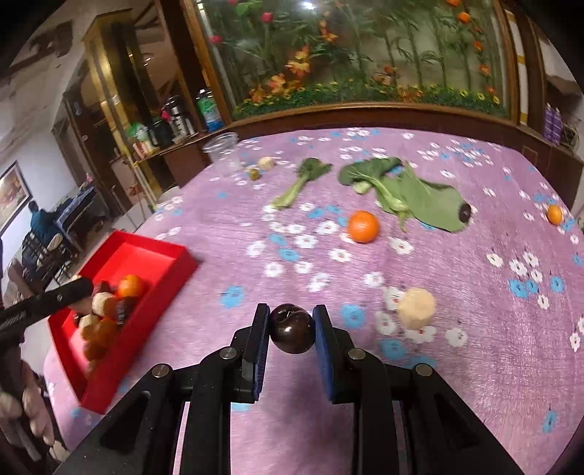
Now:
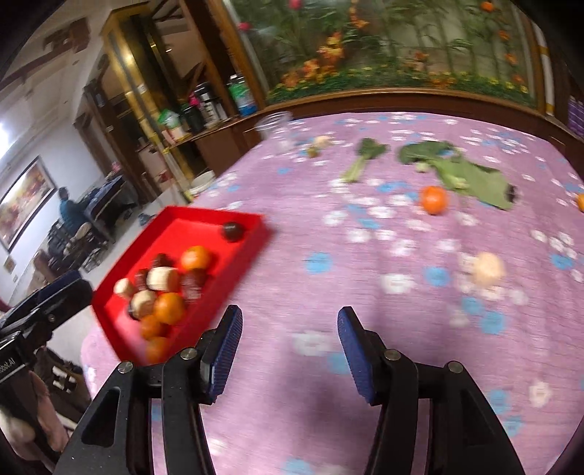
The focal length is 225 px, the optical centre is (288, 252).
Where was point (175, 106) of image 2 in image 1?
[146, 119]
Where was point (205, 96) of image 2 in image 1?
[175, 109]
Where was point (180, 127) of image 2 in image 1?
[149, 141]
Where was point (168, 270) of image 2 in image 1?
[106, 298]
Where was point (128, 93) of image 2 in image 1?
[103, 103]
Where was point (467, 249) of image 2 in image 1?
[398, 282]
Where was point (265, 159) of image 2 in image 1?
[211, 181]
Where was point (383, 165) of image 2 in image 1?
[321, 187]
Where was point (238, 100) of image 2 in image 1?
[206, 115]
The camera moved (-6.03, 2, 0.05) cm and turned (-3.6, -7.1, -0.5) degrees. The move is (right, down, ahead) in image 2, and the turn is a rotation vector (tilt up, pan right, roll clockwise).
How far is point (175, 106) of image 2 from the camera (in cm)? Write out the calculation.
Match in image 1: (146, 119)
Lens distortion: too large to triangulate
Depth by eye ≈ 160.3 cm
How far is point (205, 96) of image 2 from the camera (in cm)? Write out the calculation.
Match in image 1: (175, 109)
Lens distortion: too large to triangulate
Depth by eye ≈ 141.0 cm
